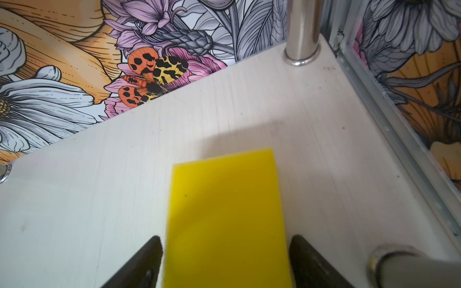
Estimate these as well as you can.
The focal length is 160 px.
How far does the metal post at pixel (302, 32) sit to either side of the jaws? [inches]
right 2 inches

depth from camera for the metal post at pixel (302, 32)
[inches]
5 inches

Going by the picture from the wrist, should the gripper shift up or shift down to point at the yellow sponge at pixel (224, 204)?
up

